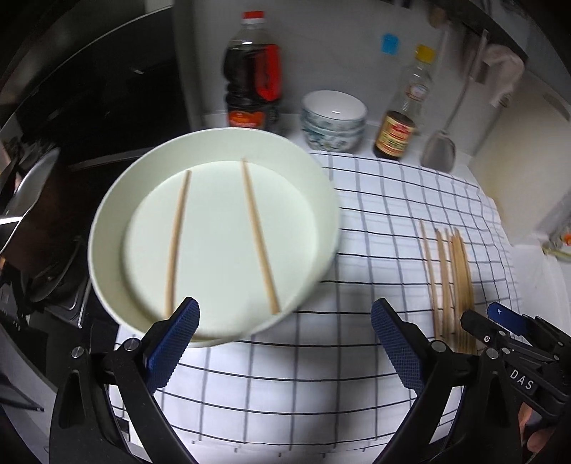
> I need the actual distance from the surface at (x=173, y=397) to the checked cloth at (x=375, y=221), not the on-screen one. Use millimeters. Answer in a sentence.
The direct distance between the surface at (x=173, y=397) and the checked cloth at (x=375, y=221) works out to 356 mm.
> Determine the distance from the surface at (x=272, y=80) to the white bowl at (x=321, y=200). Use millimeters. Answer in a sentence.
The distance of the surface at (x=272, y=80) from the white bowl at (x=321, y=200) is about 206 mm.
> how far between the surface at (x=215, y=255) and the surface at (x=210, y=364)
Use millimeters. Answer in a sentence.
As the crow flies, the surface at (x=215, y=255) to the surface at (x=210, y=364) is 124 mm.
